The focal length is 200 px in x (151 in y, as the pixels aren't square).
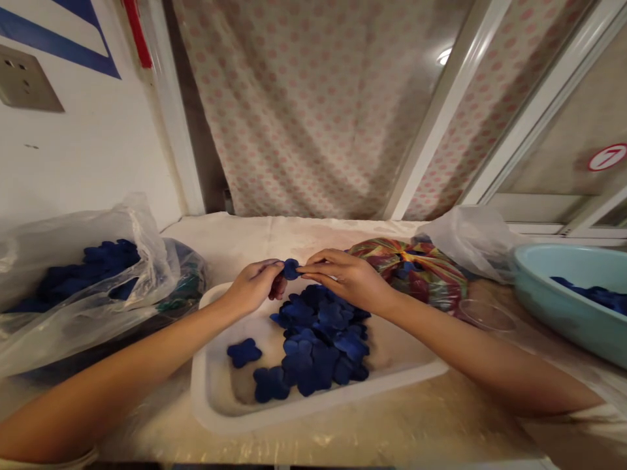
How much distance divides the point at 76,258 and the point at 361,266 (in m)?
0.48

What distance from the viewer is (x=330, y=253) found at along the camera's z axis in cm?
26.4

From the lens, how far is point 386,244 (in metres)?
0.47

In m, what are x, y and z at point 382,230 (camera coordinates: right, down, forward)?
(0.237, -0.023, 0.770)

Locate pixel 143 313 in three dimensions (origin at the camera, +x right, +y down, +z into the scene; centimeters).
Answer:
(-21.8, 13.6, 23.2)

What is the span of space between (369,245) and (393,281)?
0.11m

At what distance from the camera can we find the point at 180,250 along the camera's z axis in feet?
1.19

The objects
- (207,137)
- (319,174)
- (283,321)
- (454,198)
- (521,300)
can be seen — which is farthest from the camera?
(454,198)

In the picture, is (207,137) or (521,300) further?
(207,137)

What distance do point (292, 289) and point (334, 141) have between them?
69.9 cm

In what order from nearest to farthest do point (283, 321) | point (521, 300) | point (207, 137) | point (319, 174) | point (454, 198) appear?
point (283, 321) → point (521, 300) → point (207, 137) → point (319, 174) → point (454, 198)

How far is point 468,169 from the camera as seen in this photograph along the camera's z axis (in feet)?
3.07

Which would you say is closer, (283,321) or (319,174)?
(283,321)

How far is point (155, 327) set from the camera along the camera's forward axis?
23.5 centimetres

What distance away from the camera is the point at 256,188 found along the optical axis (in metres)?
0.82

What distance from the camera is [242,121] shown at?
0.65m

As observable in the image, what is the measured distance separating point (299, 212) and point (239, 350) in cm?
74.4

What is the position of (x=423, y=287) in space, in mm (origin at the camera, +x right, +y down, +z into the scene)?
(177, 115, 369)

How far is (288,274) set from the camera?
261mm

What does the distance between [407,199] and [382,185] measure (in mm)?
136

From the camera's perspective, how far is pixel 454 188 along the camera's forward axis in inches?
38.53

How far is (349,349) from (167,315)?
0.813 feet
